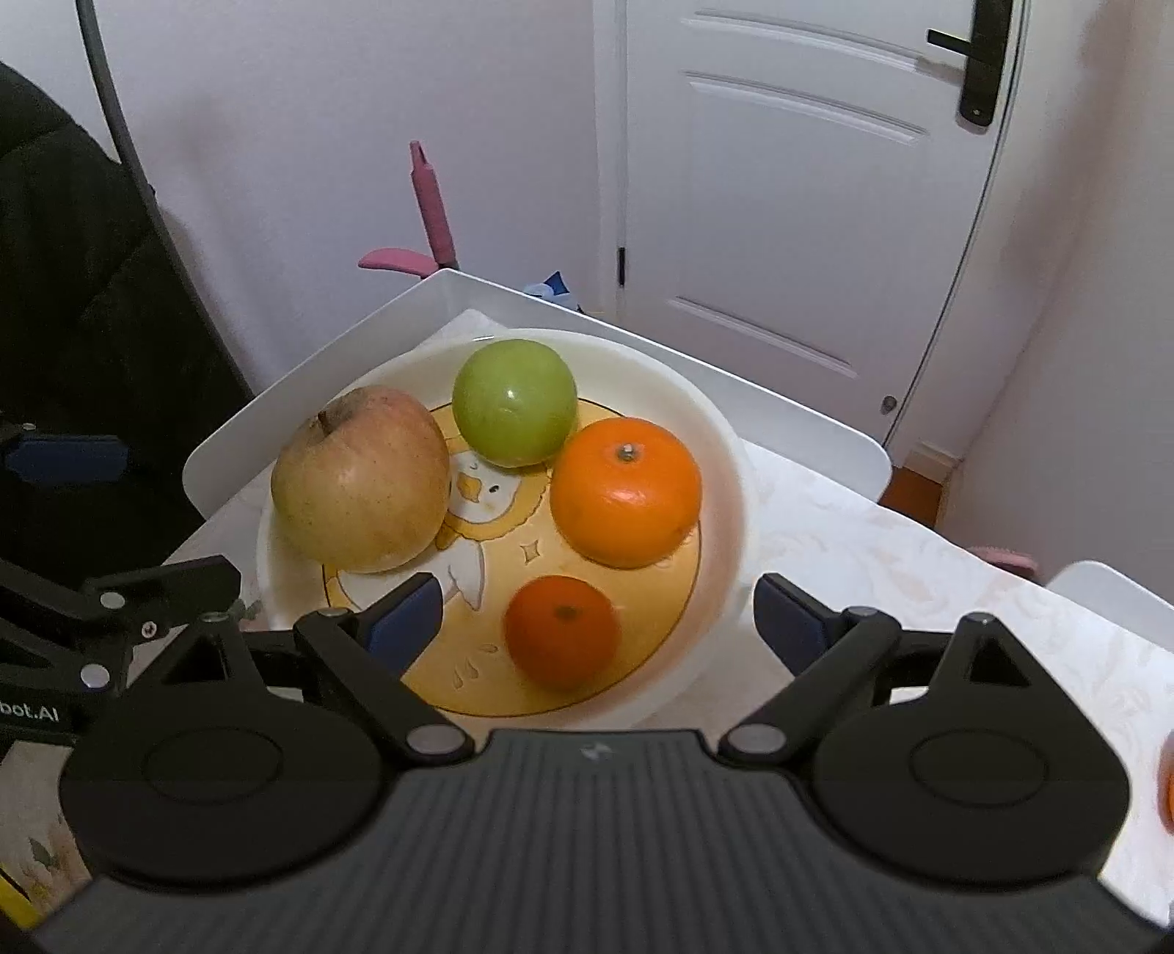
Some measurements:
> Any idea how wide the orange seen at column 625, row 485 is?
2.2 inches
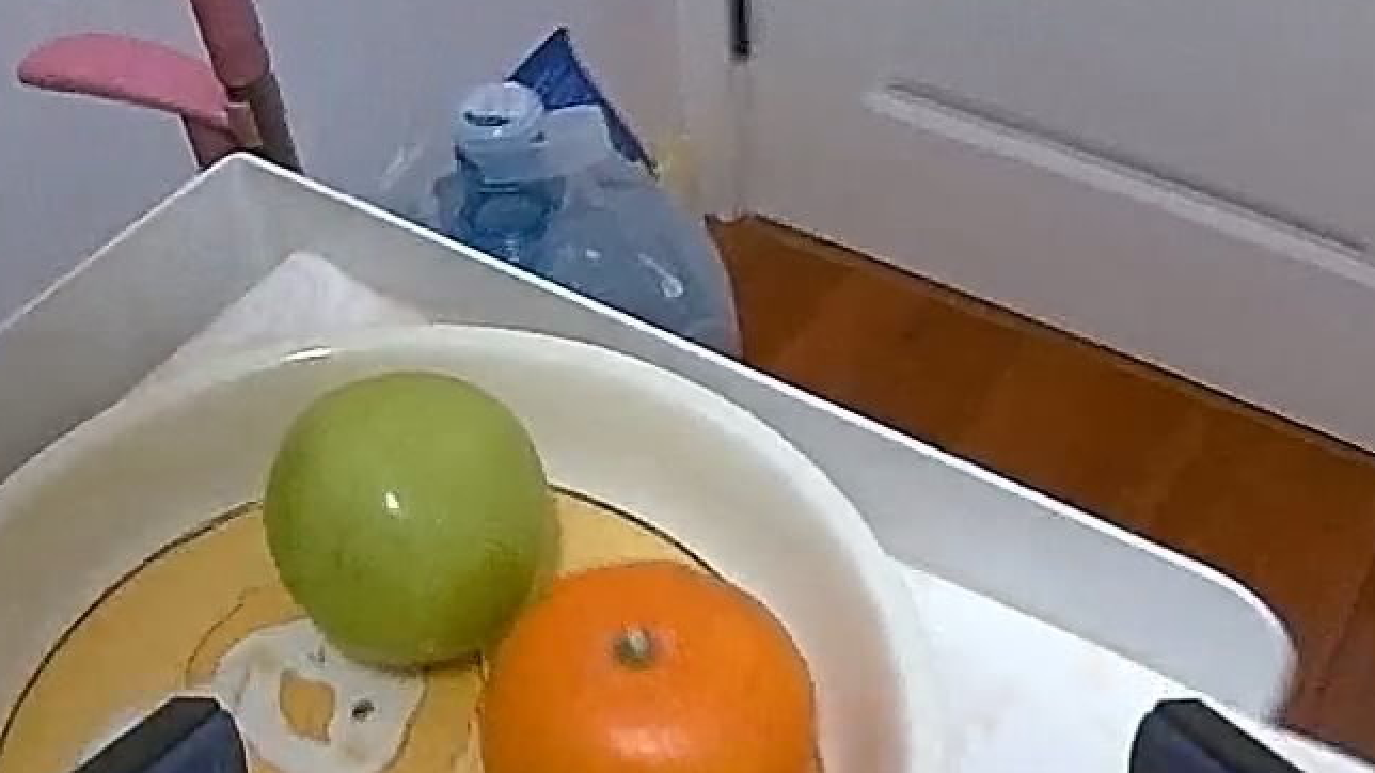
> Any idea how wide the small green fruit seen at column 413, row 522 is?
2.0 inches
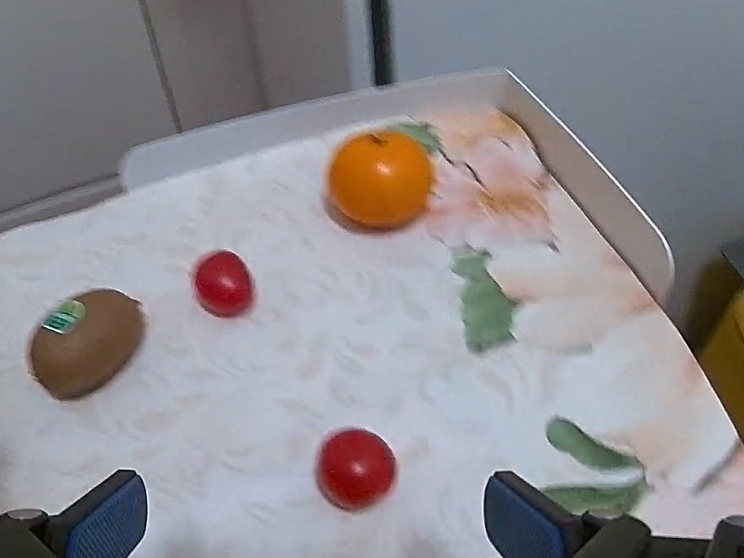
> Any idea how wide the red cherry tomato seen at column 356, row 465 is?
1.2 inches
